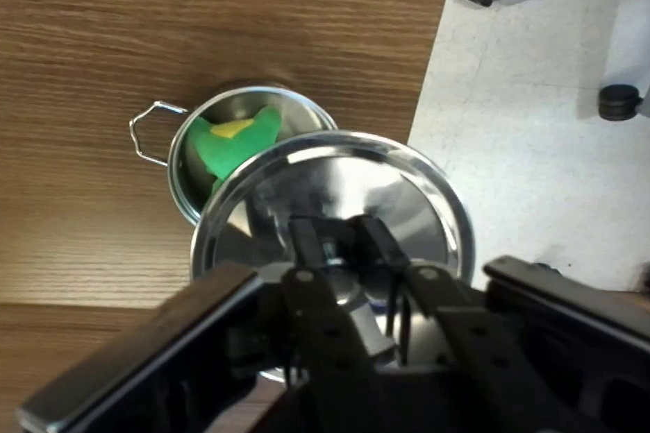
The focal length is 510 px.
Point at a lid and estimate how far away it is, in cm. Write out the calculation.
Location: (335, 173)
Opposite edges: (208, 203), (463, 208)
Size in pixels = sqrt((463 - 208)^2 + (208 - 203)^2) = 255 px
Physical size ≈ 8.9 cm
Depth = focal length * physical size / size in pixels = 510 * 8.9 / 255 = 17.8 cm
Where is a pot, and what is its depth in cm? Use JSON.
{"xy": [237, 103], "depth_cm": 29.0}
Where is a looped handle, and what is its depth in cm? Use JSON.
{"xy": [160, 104], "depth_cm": 29.3}
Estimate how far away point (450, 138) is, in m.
1.087
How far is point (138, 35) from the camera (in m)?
0.274
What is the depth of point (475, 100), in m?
1.044
